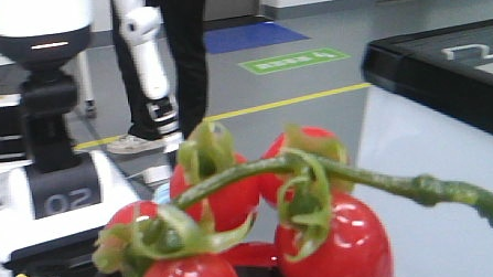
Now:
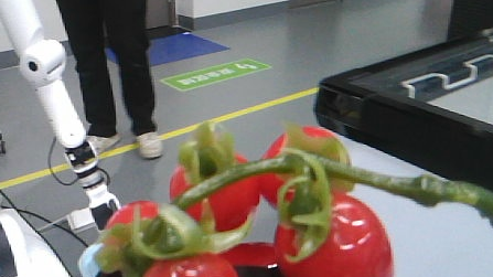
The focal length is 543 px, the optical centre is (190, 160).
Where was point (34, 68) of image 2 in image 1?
[132, 29]
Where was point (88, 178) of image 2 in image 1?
[167, 126]
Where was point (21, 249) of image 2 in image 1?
[108, 182]
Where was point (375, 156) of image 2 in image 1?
[409, 107]
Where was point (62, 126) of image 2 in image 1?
[149, 80]
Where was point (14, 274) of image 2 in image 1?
[100, 200]
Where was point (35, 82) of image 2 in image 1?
[132, 41]
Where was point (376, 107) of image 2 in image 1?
[411, 64]
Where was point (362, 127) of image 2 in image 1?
[399, 82]
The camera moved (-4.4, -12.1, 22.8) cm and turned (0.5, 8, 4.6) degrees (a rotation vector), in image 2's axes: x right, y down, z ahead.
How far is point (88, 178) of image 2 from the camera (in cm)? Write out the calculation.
Match in image 1: (167, 126)
Lens distortion: small
With the camera's turn undone = (167, 126) rotated by (-0.5, -8, -4.6) degrees = (88, 135)
Parallax in y = 135 − 178 = -43 px
Pixels from centre = 135 − 160 = -25 px
Depth = (focal length × move down − pixels from centre × move ahead) ÷ parallax = (543 × (-12.1) − (-25) × 22.8) ÷ (-43) = (-6570.3 − (-570)) ÷ (-43) = -6000.3 ÷ (-43) = 139.5 cm
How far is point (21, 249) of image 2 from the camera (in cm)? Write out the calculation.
Match in image 1: (108, 182)
Lens distortion: small
With the camera's turn undone = (108, 182) rotated by (-0.5, -8, -4.6) degrees = (31, 197)
Parallax in y = 197 − 249 = -52 px
Pixels from centre = 197 − 160 = 37 px
Depth = (focal length × move down − pixels from centre × move ahead) ÷ parallax = (543 × (-12.1) − 37 × 22.8) ÷ (-52) = (-6570.3 − 843.6) ÷ (-52) = -7413.9 ÷ (-52) = 142.6 cm
